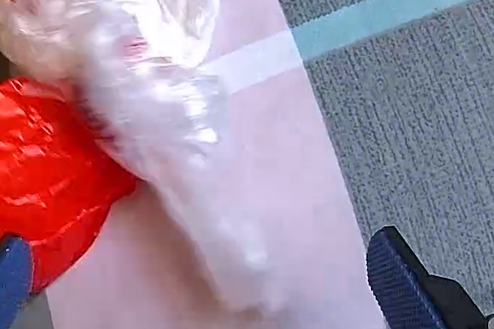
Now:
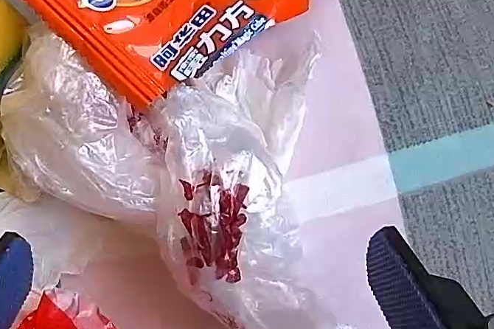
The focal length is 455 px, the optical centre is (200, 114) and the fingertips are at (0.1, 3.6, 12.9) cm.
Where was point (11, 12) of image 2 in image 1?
out of view
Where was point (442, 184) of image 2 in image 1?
[344, 48]
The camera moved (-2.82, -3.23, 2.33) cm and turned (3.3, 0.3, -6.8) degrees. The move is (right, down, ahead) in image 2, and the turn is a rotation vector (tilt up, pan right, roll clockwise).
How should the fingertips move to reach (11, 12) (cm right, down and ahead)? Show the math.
Same point in image 1: out of view, so can't triangulate
Depth by eye ≈ 13.2 cm
Right of the camera ≈ -6.0 cm
Down from the camera ≈ -3.2 cm
Offset = (right, down, depth) − fingertips = (-6.0, -3.2, 13.2) − (0.1, 3.6, 12.9) = (-6.1, -6.8, 0.3) cm
Between the fingers? no
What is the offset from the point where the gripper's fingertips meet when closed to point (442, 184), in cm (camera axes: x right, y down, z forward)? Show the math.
Same point in image 1: (344, 48)
Lens distortion: too large to triangulate
Depth by eye ≈ 13.8 cm
Right of the camera ≈ 8.3 cm
Down from the camera ≈ 2.4 cm
Offset = (right, down, depth) − fingertips = (8.3, 2.4, 13.8) − (0.1, 3.6, 12.9) = (8.2, -1.2, 0.9) cm
Between the fingers? no
